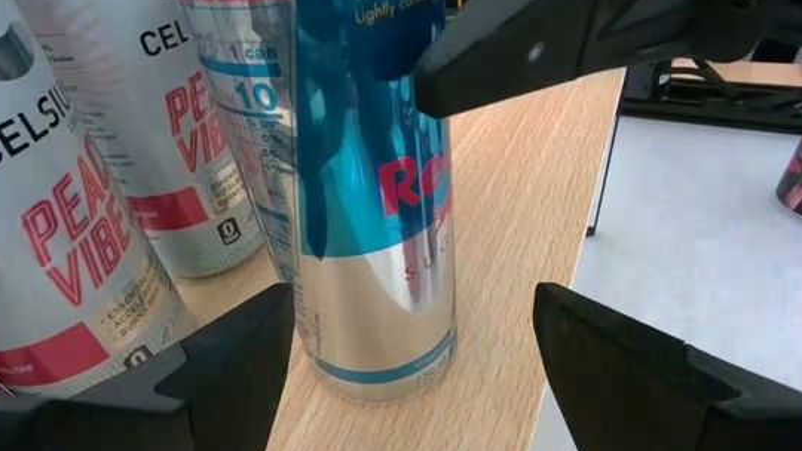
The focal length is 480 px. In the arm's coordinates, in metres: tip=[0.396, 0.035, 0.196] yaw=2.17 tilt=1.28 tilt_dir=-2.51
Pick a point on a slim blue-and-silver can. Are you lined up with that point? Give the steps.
Slim blue-and-silver can: at (370, 169)
Where the gripper would land, going straight down: (421, 427)
Gap right in the picture ≈ -0.006 m
Gap up in the picture ≈ 0.009 m
Picture right, in the arm's axes = (cos(yaw), sin(yaw)) = (cos(2.17), sin(2.17)) = (-0.564, 0.826)
Picture up, in the arm's axes = (-sin(yaw), cos(yaw)) = (-0.826, -0.564)
Move = gap right · picture right + gap up · picture up = -0.006 · (-0.564, 0.826) + 0.009 · (-0.826, -0.564) = (-0.004, -0.010) m
Goal = tip + move = (0.396, 0.035) + (-0.004, -0.010) = (0.392, 0.025) m
Distance to move = √((-0.004)² + (-0.010)²) = 0.011 m
Lined up (within 0.02 m)? 0.011 < 0.02, so yes
